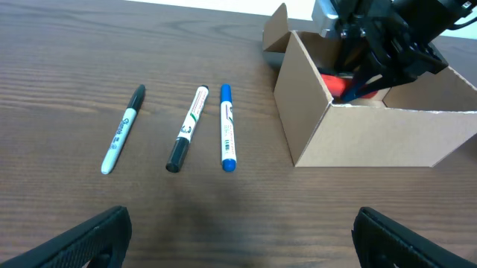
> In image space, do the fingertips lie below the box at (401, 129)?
Yes.
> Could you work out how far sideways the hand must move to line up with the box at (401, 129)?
The arm's lateral step to align the jaws with the box at (401, 129) is 161 mm right.
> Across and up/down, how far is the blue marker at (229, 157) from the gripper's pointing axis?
Aligning the claw with the blue marker at (229, 157) in the end effector's frame takes 11 mm left and 63 mm down.
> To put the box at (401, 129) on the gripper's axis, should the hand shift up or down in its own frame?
To aim directly at the box at (401, 129), the end effector must shift, in its own frame, down.
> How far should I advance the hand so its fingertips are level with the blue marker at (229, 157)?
The approach depth from the fingertips to the blue marker at (229, 157) is about 150 mm.
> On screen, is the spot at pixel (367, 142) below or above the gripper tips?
In the picture, the spot at pixel (367, 142) is above the gripper tips.
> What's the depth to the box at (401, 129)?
The box at (401, 129) sits 239 mm from the camera.
